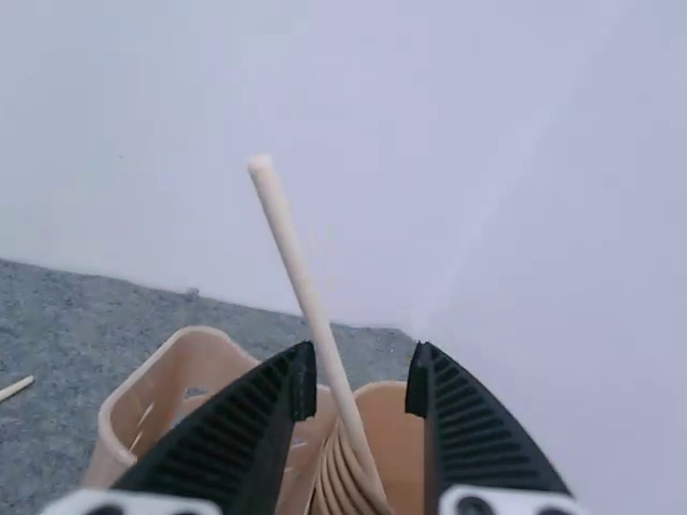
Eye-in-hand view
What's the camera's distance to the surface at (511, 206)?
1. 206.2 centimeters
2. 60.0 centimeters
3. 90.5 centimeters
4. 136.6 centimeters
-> 2.
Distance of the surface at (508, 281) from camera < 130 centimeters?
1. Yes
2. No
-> 1.
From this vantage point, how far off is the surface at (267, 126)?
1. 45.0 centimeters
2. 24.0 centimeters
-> 1.
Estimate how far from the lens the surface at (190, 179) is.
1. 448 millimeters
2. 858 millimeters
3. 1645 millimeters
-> 1.
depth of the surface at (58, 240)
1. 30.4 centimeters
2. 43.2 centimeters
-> 2.
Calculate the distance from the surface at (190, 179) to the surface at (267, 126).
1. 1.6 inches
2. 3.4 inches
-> 2.
